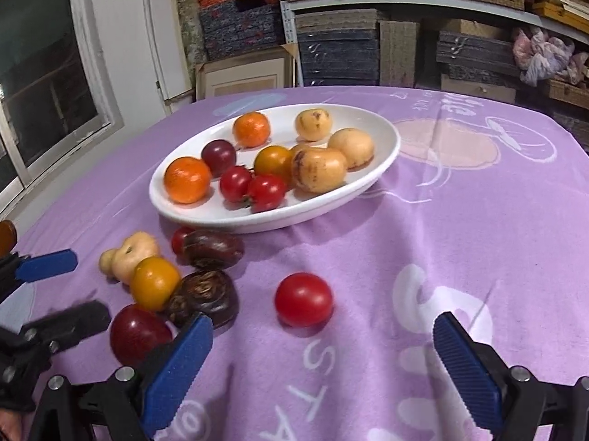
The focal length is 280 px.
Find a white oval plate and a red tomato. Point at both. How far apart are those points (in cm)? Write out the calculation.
White oval plate: at (299, 207), depth ≈ 17.8 cm
Red tomato: at (304, 301), depth ≈ 14.2 cm
Difference in the image plane ≈ 5.3 cm
Depth difference = 17.8 - 14.2 = 3.6 cm
Distance = √(difference in the image plane² + depth difference²) = √(5.3² + 3.6²) = 6.4 cm
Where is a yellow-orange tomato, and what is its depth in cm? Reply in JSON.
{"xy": [156, 279], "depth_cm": 15.5}
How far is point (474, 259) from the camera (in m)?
0.18
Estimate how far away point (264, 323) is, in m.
0.16
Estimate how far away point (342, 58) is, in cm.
112.8
